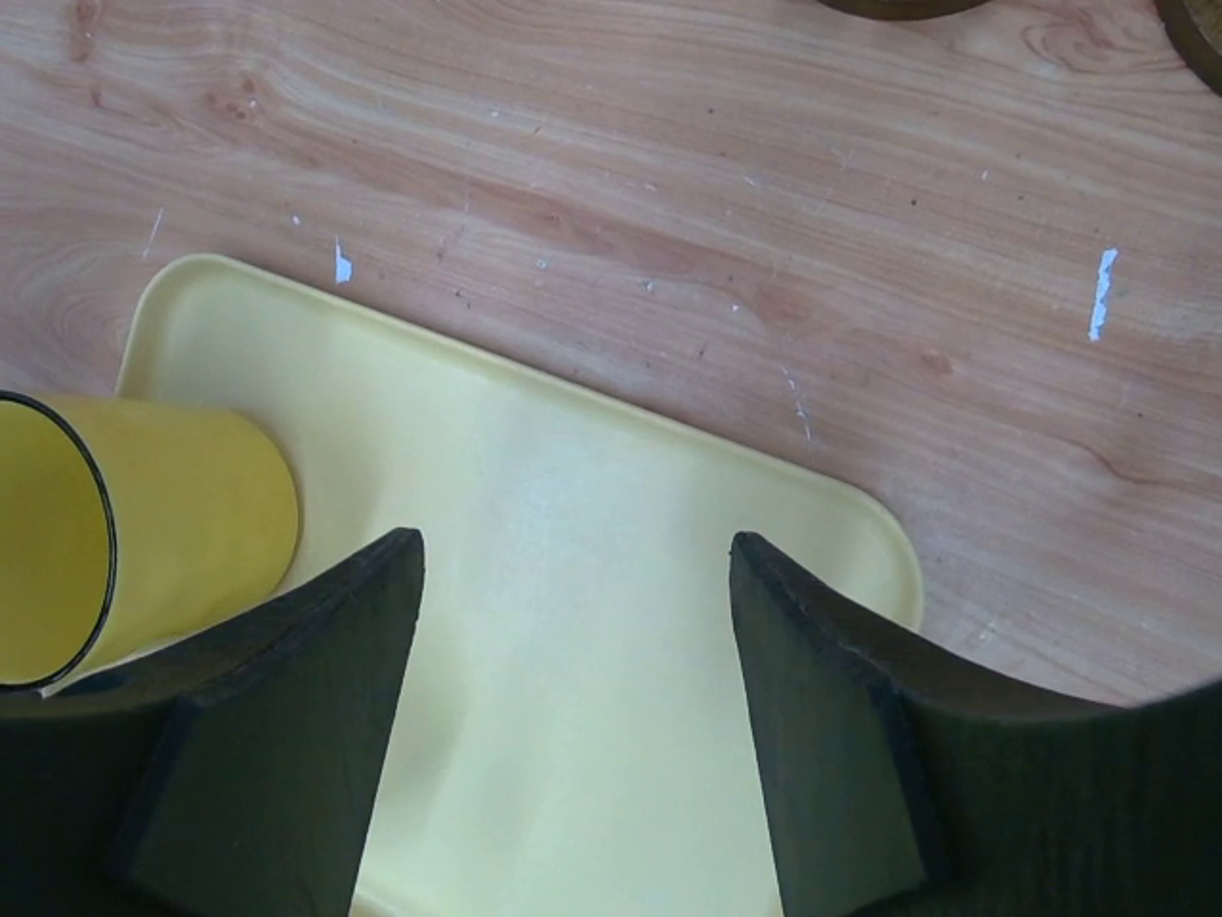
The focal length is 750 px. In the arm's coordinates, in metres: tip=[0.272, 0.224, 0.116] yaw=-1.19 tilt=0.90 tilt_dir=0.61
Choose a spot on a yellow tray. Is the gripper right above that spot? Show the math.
Yellow tray: at (569, 774)
Spot straight below the gripper: (668, 514)
Error right in the picture: about -0.035 m
Error up in the picture: about -0.091 m
Picture right, in the arm's axes = (cos(yaw), sin(yaw)) = (cos(-1.19), sin(-1.19)) = (0.372, -0.928)
Picture up, in the arm's axes = (-sin(yaw), cos(yaw)) = (0.928, 0.372)
Move = error right * picture right + error up * picture up = -0.035 * (0.372, -0.928) + (-0.091) * (0.928, 0.372) = (-0.097, -0.001) m
Target = tip + move = (0.272, 0.224) + (-0.097, -0.001) = (0.175, 0.223) m
Distance to move = sqrt((-0.097)^2 + (-0.001)^2) = 0.097 m
Lined up (within 0.02 m)? 0.097 >= 0.02, so no
